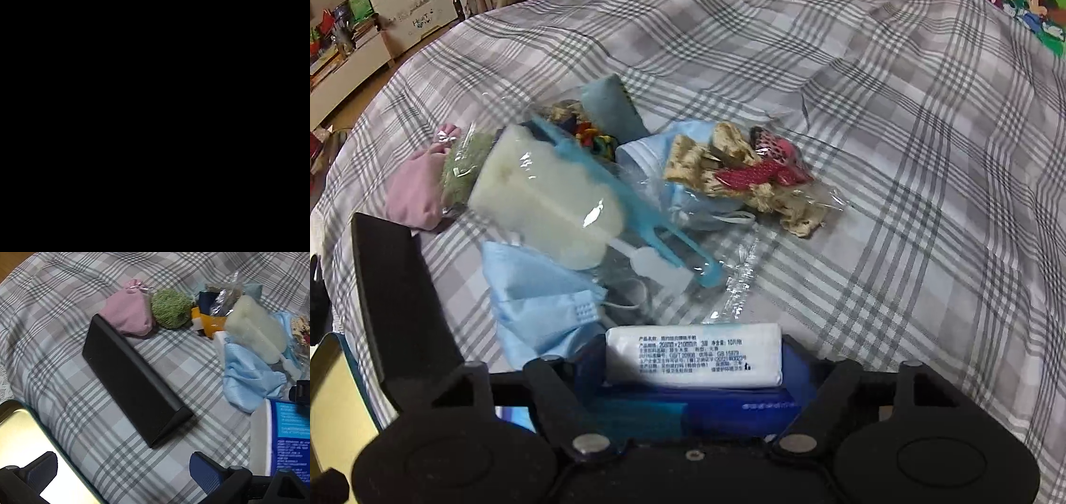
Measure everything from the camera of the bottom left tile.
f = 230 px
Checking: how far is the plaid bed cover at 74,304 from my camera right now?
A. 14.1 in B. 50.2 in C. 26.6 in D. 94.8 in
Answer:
A
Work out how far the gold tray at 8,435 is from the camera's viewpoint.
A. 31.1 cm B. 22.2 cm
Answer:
A
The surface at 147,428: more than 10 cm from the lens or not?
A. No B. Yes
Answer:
B
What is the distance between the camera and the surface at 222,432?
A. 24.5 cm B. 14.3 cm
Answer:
A
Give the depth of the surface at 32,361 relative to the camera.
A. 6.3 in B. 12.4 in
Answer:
B
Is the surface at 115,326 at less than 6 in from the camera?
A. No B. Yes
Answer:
A
